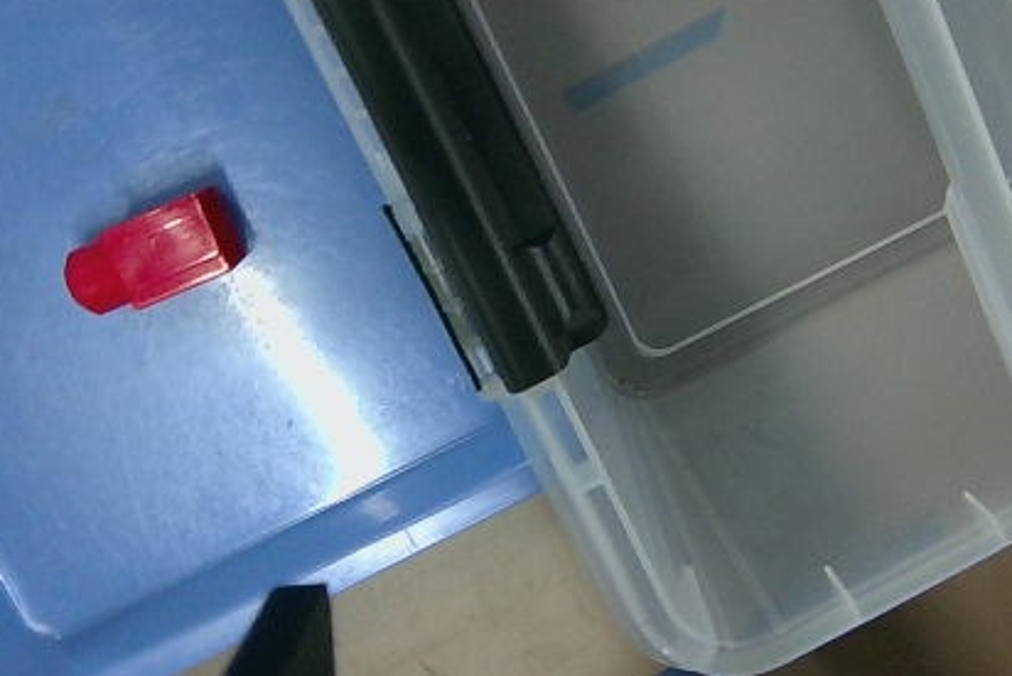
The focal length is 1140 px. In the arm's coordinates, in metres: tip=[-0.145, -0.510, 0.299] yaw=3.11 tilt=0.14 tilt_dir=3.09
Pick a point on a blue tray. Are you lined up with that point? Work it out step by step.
Blue tray: pixel (55, 43)
Spot straight below the gripper: (578, 360)
Gap right in the picture ~ -0.172 m
Gap up in the picture ~ 0.084 m
Picture right, in the arm's axes = (cos(yaw), sin(yaw)) = (cos(3.11), sin(3.11)) = (-1.000, 0.032)
Picture up, in the arm's axes = (-sin(yaw), cos(yaw)) = (-0.032, -1.000)
Move = gap right * picture right + gap up * picture up = -0.172 * (-1.000, 0.032) + 0.084 * (-0.032, -1.000) = (0.169, -0.090) m
New position = tip + move = (-0.145, -0.510) + (0.169, -0.090) = (0.024, -0.600) m
Distance to move = sqrt(0.169**2 + (-0.090)**2) = 0.191 m
Lined up (within 0.02 m)? 0.191 >= 0.02, so no
